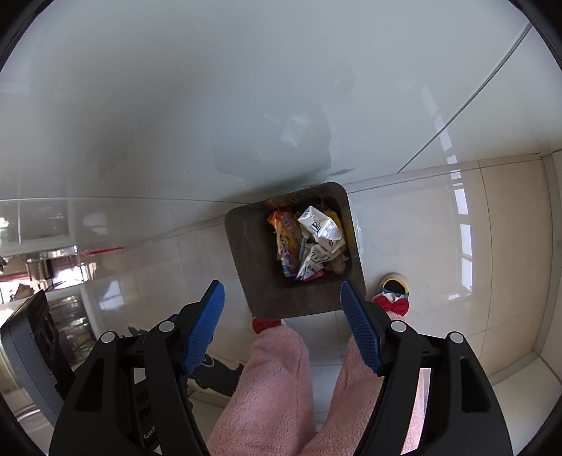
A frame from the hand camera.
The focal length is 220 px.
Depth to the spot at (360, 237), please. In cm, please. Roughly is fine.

about 60 centimetres

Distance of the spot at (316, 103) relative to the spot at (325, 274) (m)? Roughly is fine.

about 0.38 metres

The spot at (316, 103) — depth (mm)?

about 124 millimetres

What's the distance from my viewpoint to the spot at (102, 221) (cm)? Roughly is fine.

about 28 centimetres

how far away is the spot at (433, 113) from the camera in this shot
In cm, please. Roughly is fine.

about 14 centimetres

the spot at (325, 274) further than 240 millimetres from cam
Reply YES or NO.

YES

